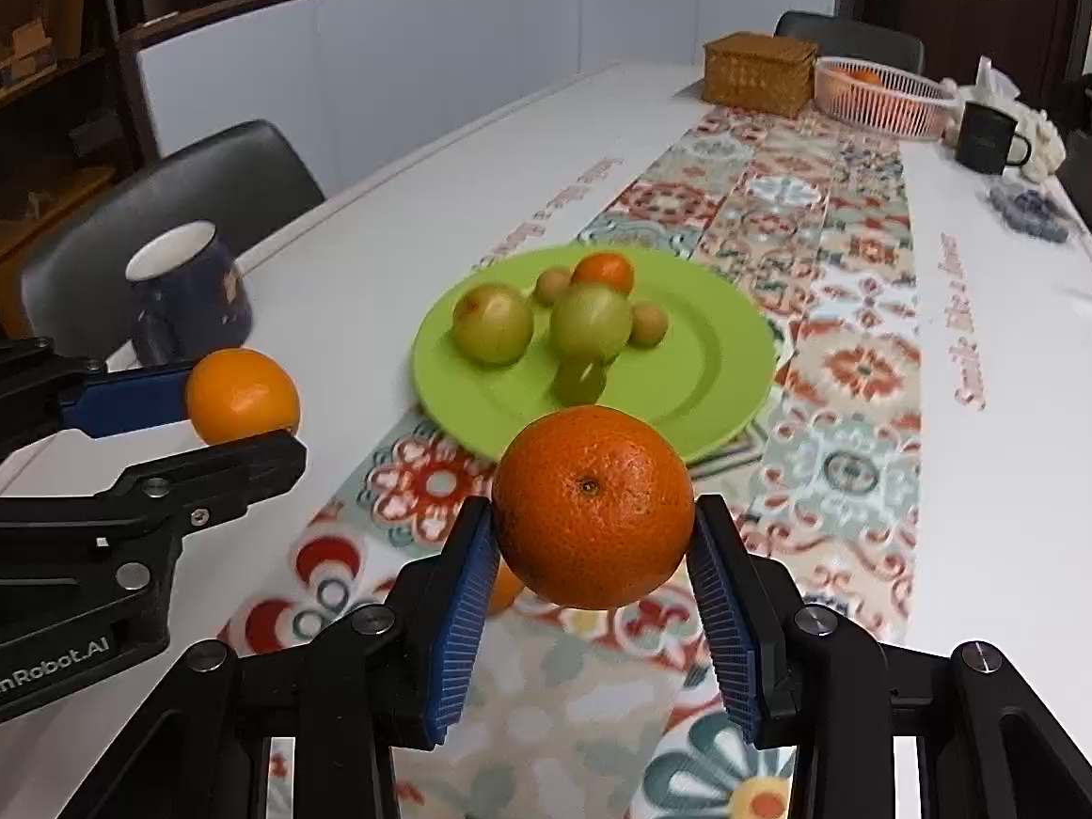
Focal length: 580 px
- Is a right pan the correct fix for the dark blue mug at (184, 278) being off-centre?
- no
- Using pixel coordinates with the origin at the top-left corner, does the bigger orange at (592, 495) have a larger x value than the black mug at (989, 133)?
- no
- Seen from the camera, does reaching the dark blue mug at (184, 278) from its left put the hand between the bigger orange at (592, 495) and the dark blue mug at (184, 278)?
- no
- If someone wrongly assumed the dark blue mug at (184, 278) and the black mug at (989, 133) were equally far from the camera, would they overestimate or underestimate how big the dark blue mug at (184, 278) is compared with the black mug at (989, 133)?
- overestimate
- If the two were slid sideways, each keeping its distance from the camera, until they overlapped in the picture, which of the bigger orange at (592, 495) or the dark blue mug at (184, 278) would be on top?
- the bigger orange
